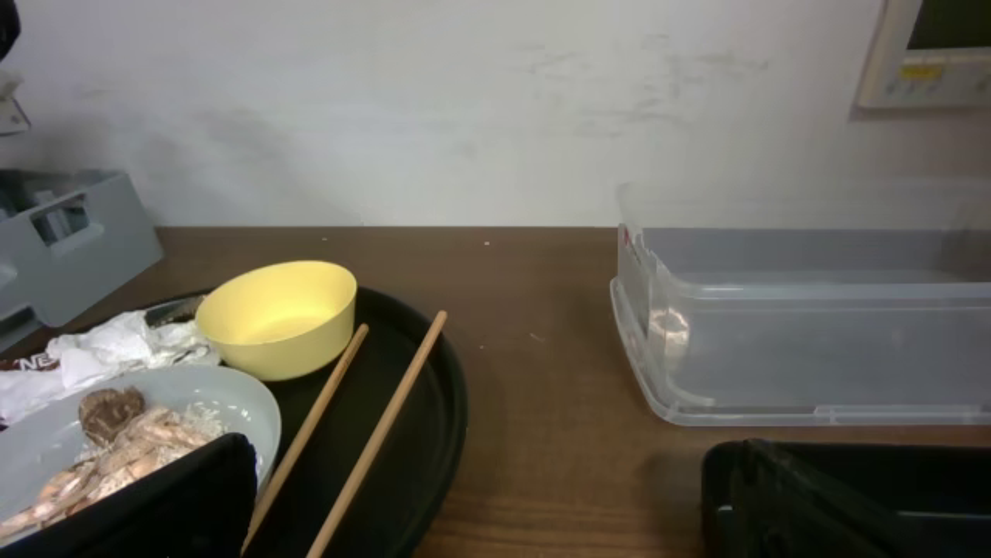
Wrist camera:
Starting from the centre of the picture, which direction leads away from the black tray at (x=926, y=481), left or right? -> Left
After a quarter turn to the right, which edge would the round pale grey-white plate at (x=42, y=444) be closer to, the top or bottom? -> Top
